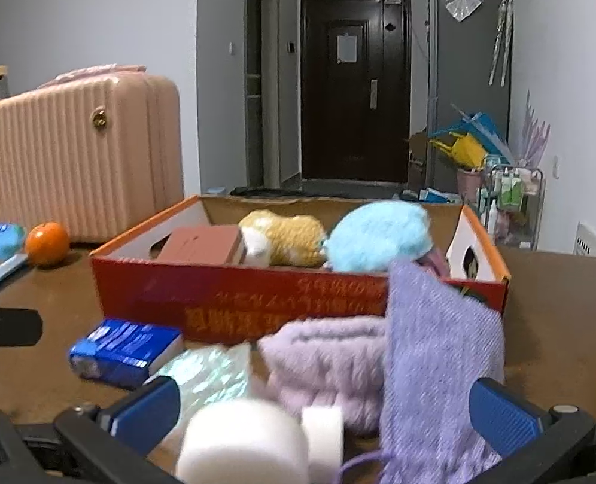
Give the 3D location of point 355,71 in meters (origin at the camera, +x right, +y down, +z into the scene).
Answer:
(0.587, -1.832, 4.504)

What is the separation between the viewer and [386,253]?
1.050 feet

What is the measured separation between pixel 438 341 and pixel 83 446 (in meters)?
0.181

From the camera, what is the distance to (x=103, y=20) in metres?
2.699

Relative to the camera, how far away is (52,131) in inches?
21.18

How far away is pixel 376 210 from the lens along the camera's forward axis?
0.354m

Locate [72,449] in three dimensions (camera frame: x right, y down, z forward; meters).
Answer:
(-0.044, 0.039, 0.071)

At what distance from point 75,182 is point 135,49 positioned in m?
2.621

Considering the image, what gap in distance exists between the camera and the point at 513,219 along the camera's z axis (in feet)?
6.211

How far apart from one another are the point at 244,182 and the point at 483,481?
12.083 ft

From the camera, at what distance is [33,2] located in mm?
2796

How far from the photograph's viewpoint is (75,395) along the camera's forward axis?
277 mm

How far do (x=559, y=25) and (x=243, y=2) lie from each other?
2.501 m

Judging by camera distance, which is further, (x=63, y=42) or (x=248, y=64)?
(x=248, y=64)

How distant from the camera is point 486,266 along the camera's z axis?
0.340m

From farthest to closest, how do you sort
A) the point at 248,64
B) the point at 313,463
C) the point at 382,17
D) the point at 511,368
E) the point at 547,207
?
the point at 382,17
the point at 248,64
the point at 547,207
the point at 511,368
the point at 313,463

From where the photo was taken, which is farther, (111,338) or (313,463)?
(111,338)

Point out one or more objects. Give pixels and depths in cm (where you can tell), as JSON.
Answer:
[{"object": "blue tissue pack", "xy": [124, 350], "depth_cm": 28.8}, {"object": "lilac fluffy band", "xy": [325, 371]}, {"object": "crinkly clear wrap", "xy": [204, 371]}, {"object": "purple knit cloth", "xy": [436, 371], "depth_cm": 20.2}, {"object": "red cardboard box", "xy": [229, 307], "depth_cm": 32.6}]
